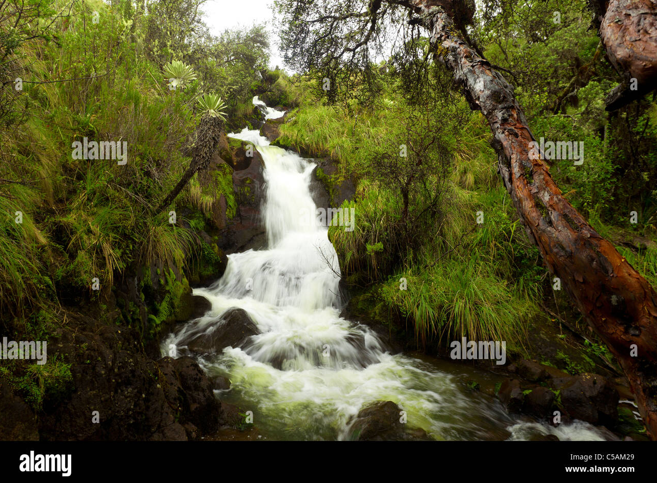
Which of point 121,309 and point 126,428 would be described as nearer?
point 126,428

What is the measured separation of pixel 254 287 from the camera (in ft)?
24.0

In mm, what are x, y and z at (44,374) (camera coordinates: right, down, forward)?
(-2115, 987, 2389)

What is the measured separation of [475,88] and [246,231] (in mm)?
7742

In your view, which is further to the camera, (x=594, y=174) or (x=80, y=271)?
(x=594, y=174)

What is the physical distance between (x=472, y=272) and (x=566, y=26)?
638 centimetres

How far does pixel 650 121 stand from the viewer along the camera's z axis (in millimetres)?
5691

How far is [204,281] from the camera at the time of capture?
7293mm

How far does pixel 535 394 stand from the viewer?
13.2 ft

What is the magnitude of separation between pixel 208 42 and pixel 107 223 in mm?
13757

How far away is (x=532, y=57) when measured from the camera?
6.96 m

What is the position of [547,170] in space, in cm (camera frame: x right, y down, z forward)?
(116, -38, 171)

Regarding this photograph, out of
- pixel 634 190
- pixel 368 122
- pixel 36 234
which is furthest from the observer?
pixel 368 122

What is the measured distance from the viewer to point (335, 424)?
383cm

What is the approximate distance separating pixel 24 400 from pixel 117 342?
76 cm

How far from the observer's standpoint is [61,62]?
411 centimetres

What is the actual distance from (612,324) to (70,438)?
341 cm

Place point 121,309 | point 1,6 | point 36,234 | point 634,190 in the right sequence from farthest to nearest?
point 634,190
point 121,309
point 36,234
point 1,6

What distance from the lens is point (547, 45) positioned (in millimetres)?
6949

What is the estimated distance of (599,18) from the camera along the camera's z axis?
1730mm

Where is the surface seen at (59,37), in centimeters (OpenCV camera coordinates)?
(-344, -261, 411)

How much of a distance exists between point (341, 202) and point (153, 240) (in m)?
6.42
